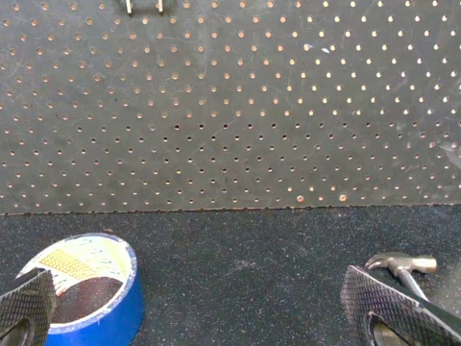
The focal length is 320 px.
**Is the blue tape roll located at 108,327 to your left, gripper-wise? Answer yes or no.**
Yes

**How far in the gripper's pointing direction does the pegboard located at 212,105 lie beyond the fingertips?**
The pegboard located at 212,105: 25 centimetres.

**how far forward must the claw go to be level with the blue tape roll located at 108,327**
The blue tape roll located at 108,327: 6 centimetres.

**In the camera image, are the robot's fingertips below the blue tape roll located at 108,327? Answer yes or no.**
No.

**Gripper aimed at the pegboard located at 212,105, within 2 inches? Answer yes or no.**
Yes

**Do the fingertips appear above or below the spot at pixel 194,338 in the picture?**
In the picture, the fingertips are above the spot at pixel 194,338.

